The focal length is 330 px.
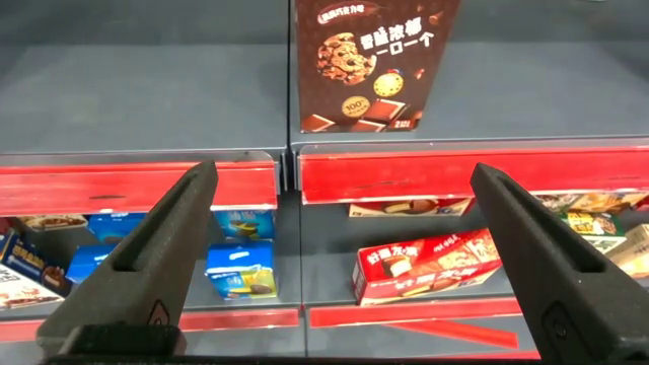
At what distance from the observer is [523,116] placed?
0.885 feet

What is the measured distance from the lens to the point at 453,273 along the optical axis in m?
0.51

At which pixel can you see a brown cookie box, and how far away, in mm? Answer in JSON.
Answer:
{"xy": [370, 61], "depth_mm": 206}

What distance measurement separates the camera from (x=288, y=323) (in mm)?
567

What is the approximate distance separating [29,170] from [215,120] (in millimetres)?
132

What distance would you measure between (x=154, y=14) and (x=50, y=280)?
0.45 metres

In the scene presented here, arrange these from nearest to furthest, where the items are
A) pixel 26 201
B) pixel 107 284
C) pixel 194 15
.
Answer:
1. pixel 107 284
2. pixel 26 201
3. pixel 194 15

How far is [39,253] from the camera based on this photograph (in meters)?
0.51

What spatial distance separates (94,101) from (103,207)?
0.297ft

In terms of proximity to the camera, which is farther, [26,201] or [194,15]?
[194,15]

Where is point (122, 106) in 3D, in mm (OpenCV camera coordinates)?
(-164, -62, 270)

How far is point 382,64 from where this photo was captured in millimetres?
208

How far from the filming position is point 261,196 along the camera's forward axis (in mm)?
259

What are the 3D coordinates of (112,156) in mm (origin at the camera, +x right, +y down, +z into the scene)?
(-154, -19, 241)

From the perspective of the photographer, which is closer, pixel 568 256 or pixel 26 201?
pixel 568 256

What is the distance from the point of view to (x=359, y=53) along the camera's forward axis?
0.20 m

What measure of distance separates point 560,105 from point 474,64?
0.08 meters

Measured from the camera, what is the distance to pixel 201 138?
0.25 metres
